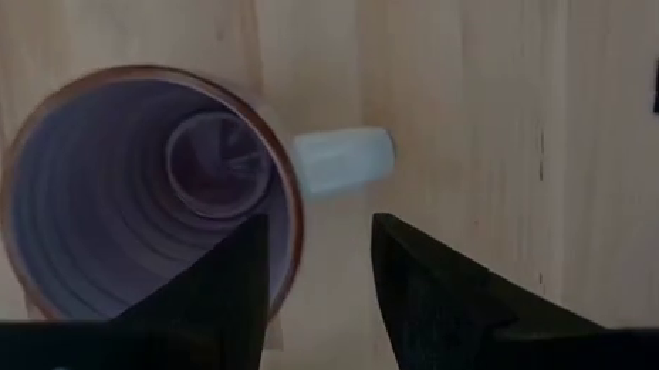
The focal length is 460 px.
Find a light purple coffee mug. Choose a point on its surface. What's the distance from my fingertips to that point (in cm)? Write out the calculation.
Where the fingertips would meet: at (326, 238), depth ≈ 11.0 cm
Light purple coffee mug: at (146, 204), depth ≈ 19.6 cm
Forward = object depth − fingertip depth = 19.6 − 11.0 = 8.6 cm
Right of the fingertips ≈ -6.9 cm
Down from the fingertips ≈ 0.1 cm
Distance = √(forward² + right² + down²) = √(8.6² + (-6.9)² + 0.1²) = 11.0 cm
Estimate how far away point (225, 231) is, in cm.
22.2
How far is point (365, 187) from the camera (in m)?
0.224
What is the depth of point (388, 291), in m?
0.091
